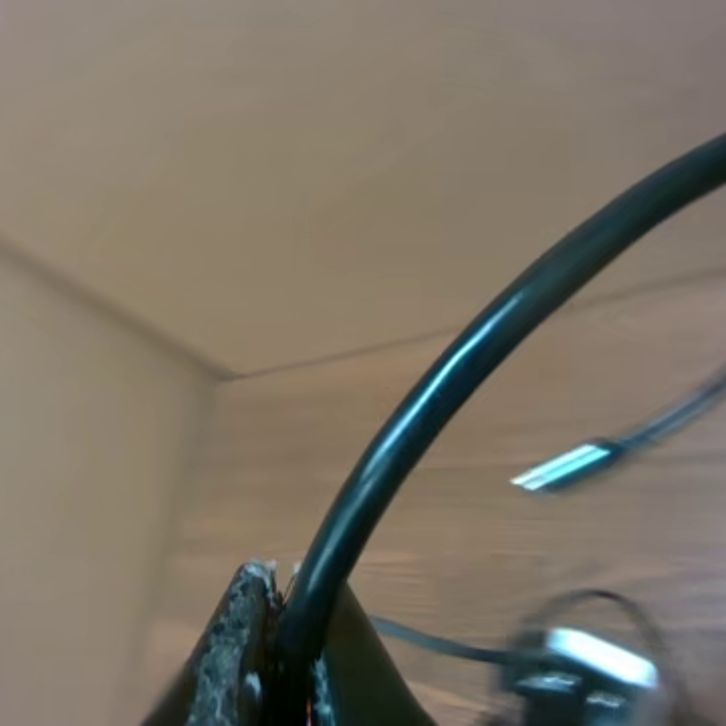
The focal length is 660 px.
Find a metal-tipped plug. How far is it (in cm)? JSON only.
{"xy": [597, 454], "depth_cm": 58.1}
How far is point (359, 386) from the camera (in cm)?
85.7
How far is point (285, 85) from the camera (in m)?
0.502
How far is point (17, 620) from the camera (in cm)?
85.2
